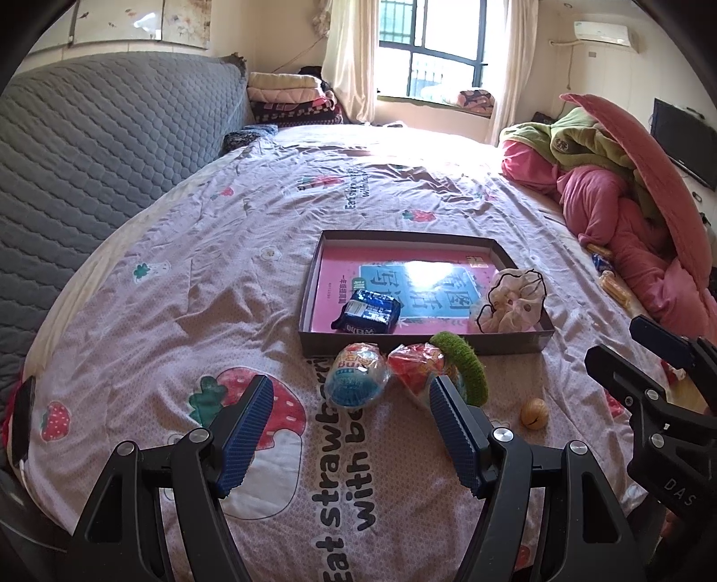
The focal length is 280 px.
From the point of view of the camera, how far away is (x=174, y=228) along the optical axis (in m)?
0.48

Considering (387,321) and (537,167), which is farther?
(537,167)

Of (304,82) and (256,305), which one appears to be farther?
(304,82)

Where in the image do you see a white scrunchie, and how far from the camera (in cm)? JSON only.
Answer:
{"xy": [514, 301], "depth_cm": 29.1}

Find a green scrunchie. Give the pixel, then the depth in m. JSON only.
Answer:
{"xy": [464, 364], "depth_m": 0.211}

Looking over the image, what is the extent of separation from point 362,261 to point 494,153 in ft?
4.14

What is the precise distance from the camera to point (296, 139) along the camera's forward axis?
1151 millimetres

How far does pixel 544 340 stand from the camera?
0.28 metres

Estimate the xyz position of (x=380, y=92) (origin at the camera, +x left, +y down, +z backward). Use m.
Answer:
(-0.277, -2.302, -2.298)

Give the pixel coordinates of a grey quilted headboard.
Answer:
[112, 147]

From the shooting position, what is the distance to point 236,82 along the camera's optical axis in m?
1.12

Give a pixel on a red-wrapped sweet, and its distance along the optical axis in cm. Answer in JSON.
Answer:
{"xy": [414, 371], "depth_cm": 22.3}

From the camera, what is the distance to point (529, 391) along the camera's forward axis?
254 millimetres

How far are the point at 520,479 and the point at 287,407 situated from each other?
0.714 feet

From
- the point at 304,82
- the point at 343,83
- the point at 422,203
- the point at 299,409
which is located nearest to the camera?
the point at 299,409

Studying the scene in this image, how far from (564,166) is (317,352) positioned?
1.04 m

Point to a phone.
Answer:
[22, 429]

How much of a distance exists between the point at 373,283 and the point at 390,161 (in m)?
0.60

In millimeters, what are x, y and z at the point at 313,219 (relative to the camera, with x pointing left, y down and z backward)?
(78, -170, -512)

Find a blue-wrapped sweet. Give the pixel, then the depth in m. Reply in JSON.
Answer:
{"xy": [356, 377], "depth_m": 0.218}

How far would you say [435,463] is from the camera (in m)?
0.21

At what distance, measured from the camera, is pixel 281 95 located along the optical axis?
140.3 cm

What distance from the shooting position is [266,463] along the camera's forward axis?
19.7cm
